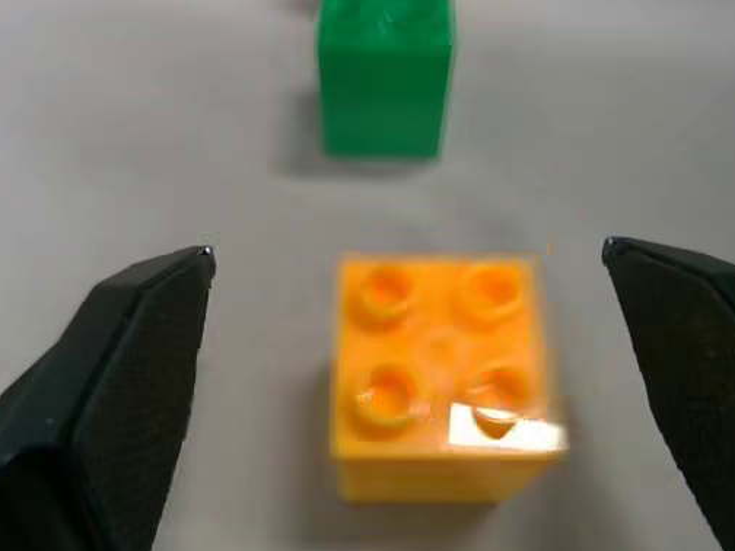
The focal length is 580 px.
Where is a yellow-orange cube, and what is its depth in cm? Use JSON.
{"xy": [441, 379], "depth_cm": 8.6}
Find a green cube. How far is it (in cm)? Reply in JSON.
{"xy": [385, 57], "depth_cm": 12.8}
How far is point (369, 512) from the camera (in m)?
0.098
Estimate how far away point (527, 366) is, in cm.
8.6
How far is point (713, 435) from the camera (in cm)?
7.2
